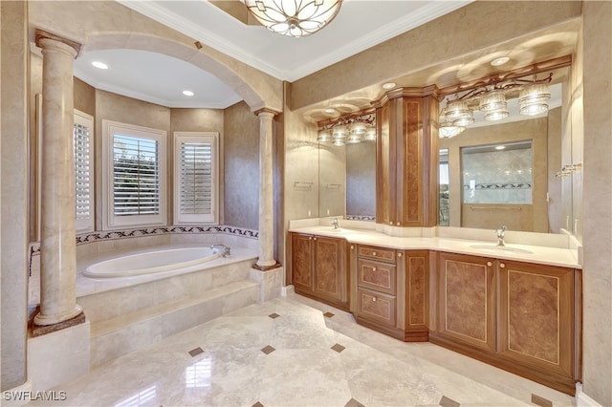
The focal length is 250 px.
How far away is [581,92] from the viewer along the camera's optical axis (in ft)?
5.65

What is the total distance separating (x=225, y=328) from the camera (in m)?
2.59

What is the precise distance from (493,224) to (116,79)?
508 centimetres

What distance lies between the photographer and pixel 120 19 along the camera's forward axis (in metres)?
2.03

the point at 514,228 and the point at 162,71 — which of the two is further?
the point at 162,71

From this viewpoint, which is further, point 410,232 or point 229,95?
point 229,95

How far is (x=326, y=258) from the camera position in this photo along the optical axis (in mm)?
3090

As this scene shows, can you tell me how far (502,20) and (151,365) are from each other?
3.85 metres

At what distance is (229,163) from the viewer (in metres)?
4.40

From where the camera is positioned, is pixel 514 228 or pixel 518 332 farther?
pixel 514 228

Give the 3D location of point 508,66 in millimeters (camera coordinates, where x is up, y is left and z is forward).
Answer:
(1222, -1801, 2217)

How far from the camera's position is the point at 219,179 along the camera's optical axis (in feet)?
14.7

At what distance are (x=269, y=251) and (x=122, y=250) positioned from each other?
2358 millimetres

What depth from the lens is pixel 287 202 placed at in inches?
135

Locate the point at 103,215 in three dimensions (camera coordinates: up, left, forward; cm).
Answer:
(-18, 299, 369)

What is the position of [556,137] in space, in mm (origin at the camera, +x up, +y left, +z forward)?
(595, -2240, 2230)

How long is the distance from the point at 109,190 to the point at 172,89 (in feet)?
5.90

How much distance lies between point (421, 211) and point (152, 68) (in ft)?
12.3

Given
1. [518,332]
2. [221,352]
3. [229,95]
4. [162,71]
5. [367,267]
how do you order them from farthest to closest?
[229,95] > [162,71] > [367,267] > [221,352] > [518,332]

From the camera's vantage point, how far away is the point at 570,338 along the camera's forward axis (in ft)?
5.44

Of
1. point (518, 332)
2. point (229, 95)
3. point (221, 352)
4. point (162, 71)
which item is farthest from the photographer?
point (229, 95)

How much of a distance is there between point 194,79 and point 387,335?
401 cm

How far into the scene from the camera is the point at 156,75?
341 centimetres
